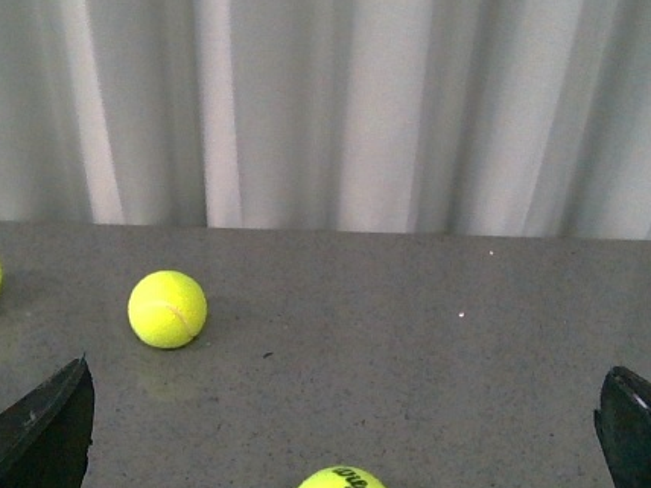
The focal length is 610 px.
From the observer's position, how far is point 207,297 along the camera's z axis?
0.603 meters

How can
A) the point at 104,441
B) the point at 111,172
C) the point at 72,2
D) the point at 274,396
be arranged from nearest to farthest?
1. the point at 104,441
2. the point at 274,396
3. the point at 72,2
4. the point at 111,172

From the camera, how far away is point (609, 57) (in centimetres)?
67.8

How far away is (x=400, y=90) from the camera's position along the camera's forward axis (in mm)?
658

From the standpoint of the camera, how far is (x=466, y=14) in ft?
2.122

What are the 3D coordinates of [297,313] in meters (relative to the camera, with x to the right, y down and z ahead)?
(-0.028, 0.068, 0.586)

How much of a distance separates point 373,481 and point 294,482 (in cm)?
8.1

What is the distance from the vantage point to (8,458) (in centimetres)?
7.2

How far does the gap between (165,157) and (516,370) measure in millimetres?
444

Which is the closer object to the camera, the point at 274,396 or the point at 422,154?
the point at 274,396

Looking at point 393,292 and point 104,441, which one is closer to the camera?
point 104,441

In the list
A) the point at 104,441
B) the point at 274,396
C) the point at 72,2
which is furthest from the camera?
the point at 72,2

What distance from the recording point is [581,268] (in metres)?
0.692

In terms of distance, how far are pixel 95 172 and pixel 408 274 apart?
37.7 cm

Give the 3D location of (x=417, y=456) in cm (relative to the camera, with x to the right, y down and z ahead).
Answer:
(6.6, 15.5, 44.4)

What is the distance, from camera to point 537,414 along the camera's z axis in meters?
0.490

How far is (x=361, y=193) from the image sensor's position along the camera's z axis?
73.3 centimetres

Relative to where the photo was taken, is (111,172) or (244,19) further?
(111,172)

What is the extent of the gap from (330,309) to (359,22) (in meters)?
0.296

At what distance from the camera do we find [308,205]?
760mm

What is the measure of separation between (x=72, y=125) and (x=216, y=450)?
435 mm

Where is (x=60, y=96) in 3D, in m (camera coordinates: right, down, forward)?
(-0.303, -0.169, 0.671)

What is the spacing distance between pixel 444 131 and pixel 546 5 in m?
0.167
